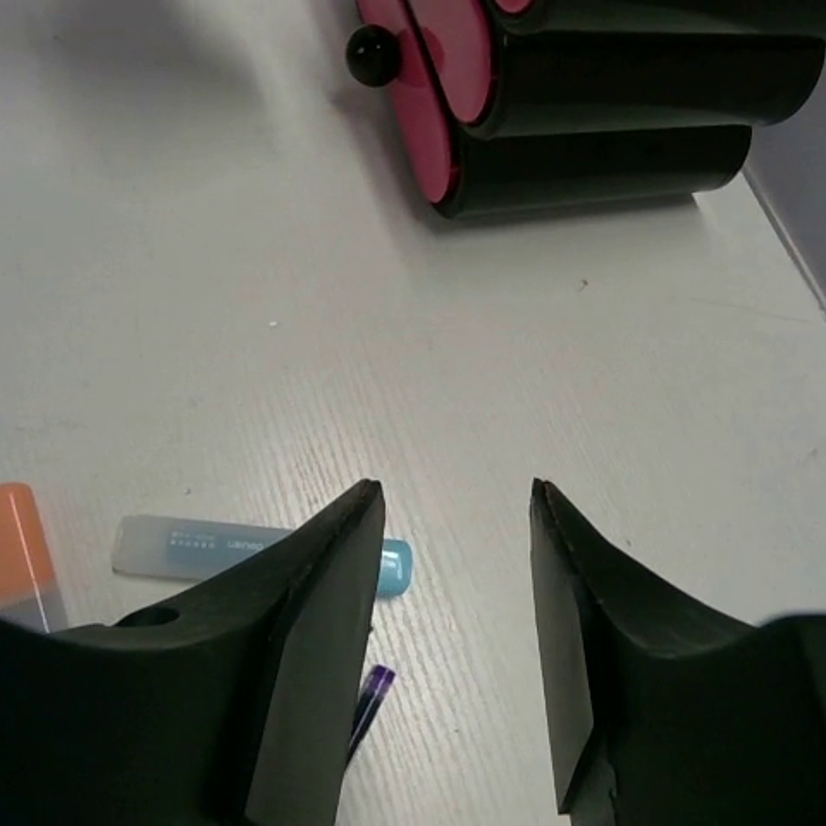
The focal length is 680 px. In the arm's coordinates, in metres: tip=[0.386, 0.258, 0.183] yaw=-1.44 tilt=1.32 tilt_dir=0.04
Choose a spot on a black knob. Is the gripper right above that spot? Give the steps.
Black knob: pixel (374, 59)
Where the gripper would land: (346, 606)
Error right in the image ≈ -0.017 m (measured in the arm's xy plane; from this camera angle, the point appears right of the landing spot)
Error up in the image ≈ 0.274 m
Image right, in the arm's axes = (cos(yaw), sin(yaw)) = (cos(-1.44), sin(-1.44)) = (0.130, -0.991)
Image up, in the arm's axes = (-sin(yaw), cos(yaw)) = (0.991, 0.130)
Move = error right × image right + error up × image up = -0.017 × (0.130, -0.991) + 0.274 × (0.991, 0.130) = (0.269, 0.052) m
New position = tip + move = (0.386, 0.258) + (0.269, 0.052) = (0.655, 0.310) m
Length of the move = √(0.269² + 0.052²) = 0.274 m
Lined up (within 0.02 m)? 0.274 ≥ 0.02, so no
